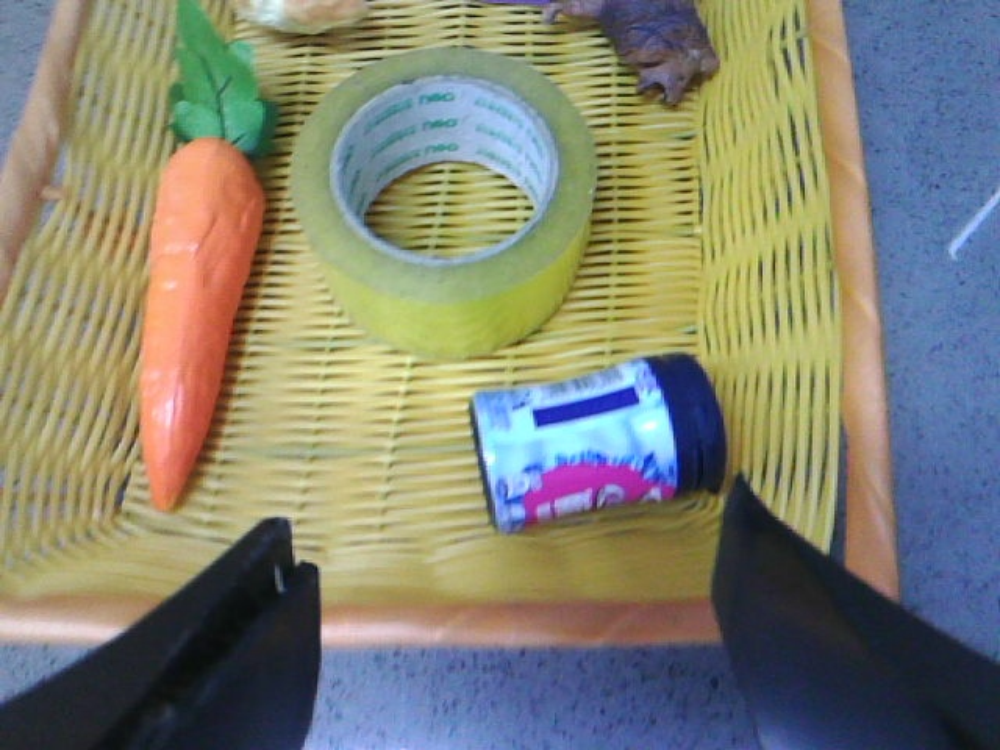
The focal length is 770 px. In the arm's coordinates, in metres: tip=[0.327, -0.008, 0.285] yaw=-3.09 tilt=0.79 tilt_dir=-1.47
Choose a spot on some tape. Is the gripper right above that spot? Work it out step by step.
Tape: at (422, 108)
Where the gripper would land: (535, 633)
Offset right in the image ≈ -0.039 m
Offset up in the image ≈ 0.198 m
Image right, in the arm's axes = (cos(yaw), sin(yaw)) = (cos(-3.09), sin(-3.09)) = (-0.999, -0.052)
Image up, in the arm's axes = (-sin(yaw), cos(yaw)) = (0.052, -0.999)
Move = offset right × image right + offset up × image up = -0.039 × (-0.999, -0.052) + 0.198 × (0.052, -0.999) = (0.049, -0.196) m
New position = tip + move = (0.327, -0.008) + (0.049, -0.196) = (0.376, -0.204) m
Distance to move = √(0.049² + (-0.196)²) = 0.202 m
Lined up (within 0.02 m)? 0.202 ≥ 0.02, so no
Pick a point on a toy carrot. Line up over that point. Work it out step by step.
Toy carrot: at (210, 196)
Where the gripper would land: (535, 633)
Offset right in the image ≈ -0.120 m
Offset up in the image ≈ 0.162 m
Image right, in the arm's axes = (cos(yaw), sin(yaw)) = (cos(-3.09), sin(-3.09)) = (-0.999, -0.052)
Image up, in the arm's axes = (-sin(yaw), cos(yaw)) = (0.052, -0.999)
Move = offset right × image right + offset up × image up = -0.120 × (-0.999, -0.052) + 0.162 × (0.052, -0.999) = (0.128, -0.156) m
New position = tip + move = (0.327, -0.008) + (0.128, -0.156) = (0.455, -0.164) m
Distance to move = √(0.128² + (-0.156)²) = 0.202 m
Lined up already (within 0.02 m)? 0.202 ≥ 0.02, so no
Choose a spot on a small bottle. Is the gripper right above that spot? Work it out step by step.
Small bottle: at (630, 433)
Where the gripper would land: (535, 633)
Offset right in the image ≈ 0.031 m
Offset up in the image ≈ 0.058 m
Image right, in the arm's axes = (cos(yaw), sin(yaw)) = (cos(-3.09), sin(-3.09)) = (-0.999, -0.052)
Image up, in the arm's axes = (-sin(yaw), cos(yaw)) = (0.052, -0.999)
Move = offset right × image right + offset up × image up = 0.031 × (-0.999, -0.052) + 0.058 × (0.052, -0.999) = (-0.028, -0.060) m
New position = tip + move = (0.327, -0.008) + (-0.028, -0.060) = (0.299, -0.068) m
Distance to move = √((-0.028)² + (-0.060)²) = 0.066 m
Lined up (within 0.02 m)? 0.066 ≥ 0.02, so no
